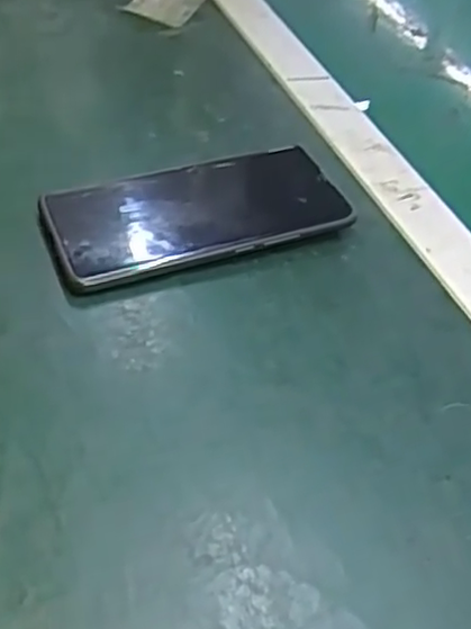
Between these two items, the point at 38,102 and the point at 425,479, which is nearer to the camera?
the point at 425,479

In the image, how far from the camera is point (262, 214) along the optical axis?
39.2 cm

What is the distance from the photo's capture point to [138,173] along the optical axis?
0.418 meters

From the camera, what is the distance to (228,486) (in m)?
0.299

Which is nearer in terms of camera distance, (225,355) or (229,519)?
(229,519)

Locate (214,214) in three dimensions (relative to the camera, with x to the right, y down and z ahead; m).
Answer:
(-0.012, -0.054, 0.395)

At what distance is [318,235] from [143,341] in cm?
12.1

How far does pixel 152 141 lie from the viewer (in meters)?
0.450

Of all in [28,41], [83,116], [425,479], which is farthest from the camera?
[28,41]

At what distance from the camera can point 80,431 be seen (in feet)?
1.005

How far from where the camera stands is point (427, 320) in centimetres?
37.5

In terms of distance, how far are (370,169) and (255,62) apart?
14.5 cm

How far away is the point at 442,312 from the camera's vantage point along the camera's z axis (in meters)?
0.378

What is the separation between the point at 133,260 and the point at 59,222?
0.048 metres

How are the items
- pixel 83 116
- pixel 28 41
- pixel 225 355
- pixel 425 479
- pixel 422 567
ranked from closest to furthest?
1. pixel 422 567
2. pixel 425 479
3. pixel 225 355
4. pixel 83 116
5. pixel 28 41

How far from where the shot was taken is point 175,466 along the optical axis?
0.301 m

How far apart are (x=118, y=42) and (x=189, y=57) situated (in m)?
0.053

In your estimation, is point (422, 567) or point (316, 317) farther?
point (316, 317)

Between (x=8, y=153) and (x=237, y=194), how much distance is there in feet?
0.463

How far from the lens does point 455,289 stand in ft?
1.269

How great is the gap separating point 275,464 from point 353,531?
42 millimetres

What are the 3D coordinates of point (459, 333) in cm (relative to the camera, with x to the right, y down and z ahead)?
(11.3, 1.0, 36.9)

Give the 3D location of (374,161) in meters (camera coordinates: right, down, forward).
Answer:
(0.089, -0.097, 0.462)
